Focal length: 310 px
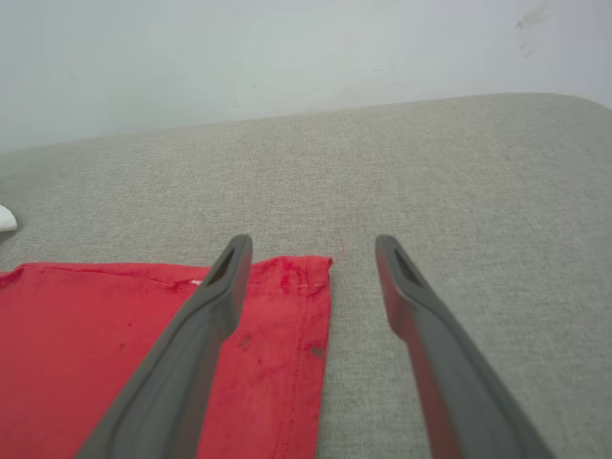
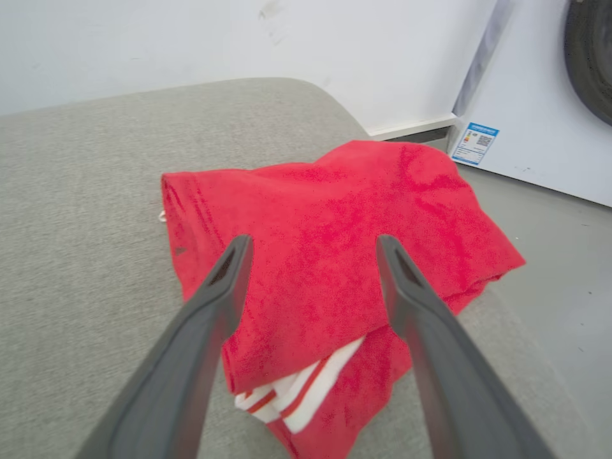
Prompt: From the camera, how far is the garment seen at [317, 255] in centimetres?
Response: roughly 18.7 cm

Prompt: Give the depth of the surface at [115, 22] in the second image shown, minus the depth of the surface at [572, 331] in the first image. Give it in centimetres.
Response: 28.0 cm

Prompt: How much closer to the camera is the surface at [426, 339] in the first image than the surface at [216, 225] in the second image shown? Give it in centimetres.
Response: 12.1 cm

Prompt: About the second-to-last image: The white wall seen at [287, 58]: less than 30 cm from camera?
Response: nope

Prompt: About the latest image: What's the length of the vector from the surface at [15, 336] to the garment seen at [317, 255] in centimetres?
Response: roughly 17.0 cm

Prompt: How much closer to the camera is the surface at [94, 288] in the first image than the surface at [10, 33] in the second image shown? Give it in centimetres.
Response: 19.0 cm

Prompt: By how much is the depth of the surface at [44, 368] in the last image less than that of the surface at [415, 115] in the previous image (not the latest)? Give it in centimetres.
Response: 16.9 cm

